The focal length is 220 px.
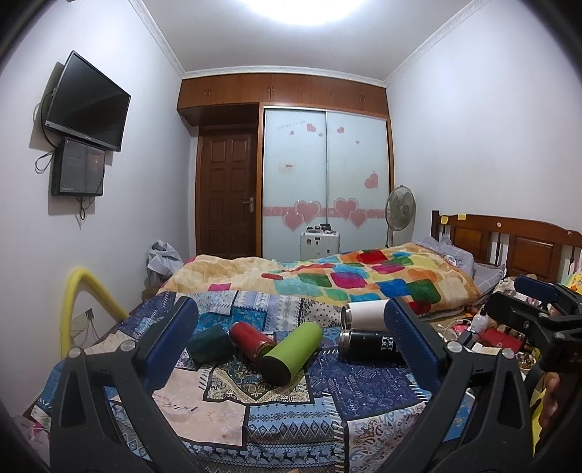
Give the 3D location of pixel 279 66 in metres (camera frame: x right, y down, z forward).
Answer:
(-0.132, -1.959, 2.065)

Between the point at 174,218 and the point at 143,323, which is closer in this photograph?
the point at 143,323

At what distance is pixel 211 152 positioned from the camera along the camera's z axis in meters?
2.803

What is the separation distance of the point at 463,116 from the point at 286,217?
1.978 m

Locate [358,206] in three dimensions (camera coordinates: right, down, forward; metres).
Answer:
(0.747, -0.311, 2.415)

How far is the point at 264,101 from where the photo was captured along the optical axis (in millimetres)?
2169

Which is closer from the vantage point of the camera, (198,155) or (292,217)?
(292,217)

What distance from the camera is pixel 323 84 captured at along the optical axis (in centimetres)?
219.4

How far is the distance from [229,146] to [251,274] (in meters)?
2.402

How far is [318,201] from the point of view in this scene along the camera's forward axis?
238.7 centimetres

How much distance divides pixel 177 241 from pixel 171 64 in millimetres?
2101

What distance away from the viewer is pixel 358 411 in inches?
9.76

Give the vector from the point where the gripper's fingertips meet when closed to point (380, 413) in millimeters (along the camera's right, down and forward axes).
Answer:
(134, 234, 103)

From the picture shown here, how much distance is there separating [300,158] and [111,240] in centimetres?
196.5

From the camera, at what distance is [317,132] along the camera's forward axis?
229.7 cm

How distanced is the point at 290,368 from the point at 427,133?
2.183m

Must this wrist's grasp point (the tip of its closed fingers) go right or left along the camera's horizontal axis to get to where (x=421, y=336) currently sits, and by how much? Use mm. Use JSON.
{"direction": "right", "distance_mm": 53}

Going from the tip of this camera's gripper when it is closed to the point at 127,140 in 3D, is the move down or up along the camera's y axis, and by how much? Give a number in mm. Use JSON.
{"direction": "up", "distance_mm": 756}

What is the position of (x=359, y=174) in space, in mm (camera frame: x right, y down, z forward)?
(773, -674, 2379)

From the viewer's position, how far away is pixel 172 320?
85 mm

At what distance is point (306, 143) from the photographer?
7.573 ft

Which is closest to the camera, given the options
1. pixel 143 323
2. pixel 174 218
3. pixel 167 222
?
pixel 143 323

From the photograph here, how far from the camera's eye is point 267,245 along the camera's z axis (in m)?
2.400

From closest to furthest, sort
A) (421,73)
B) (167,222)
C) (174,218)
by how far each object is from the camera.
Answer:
(421,73), (167,222), (174,218)

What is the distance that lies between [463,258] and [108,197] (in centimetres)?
235.9

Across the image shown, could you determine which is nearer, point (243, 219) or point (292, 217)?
point (292, 217)

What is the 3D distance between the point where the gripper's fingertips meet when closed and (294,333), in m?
0.332
